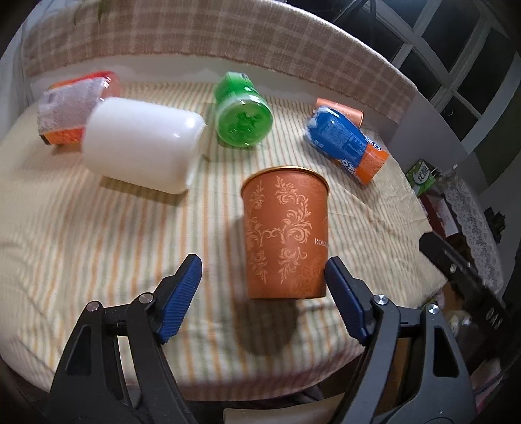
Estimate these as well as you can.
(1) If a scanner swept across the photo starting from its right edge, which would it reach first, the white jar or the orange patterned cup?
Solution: The orange patterned cup
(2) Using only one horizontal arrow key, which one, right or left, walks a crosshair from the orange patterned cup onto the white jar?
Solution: Left
